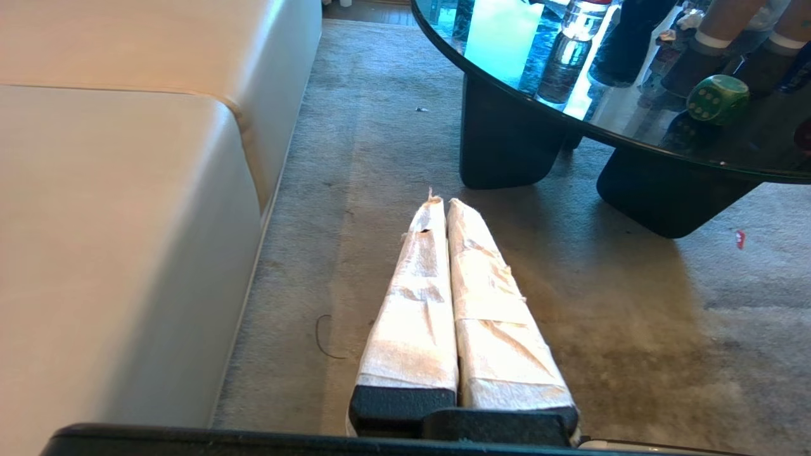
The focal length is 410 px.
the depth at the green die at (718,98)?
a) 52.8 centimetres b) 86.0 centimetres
a
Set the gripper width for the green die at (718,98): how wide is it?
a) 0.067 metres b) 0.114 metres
a
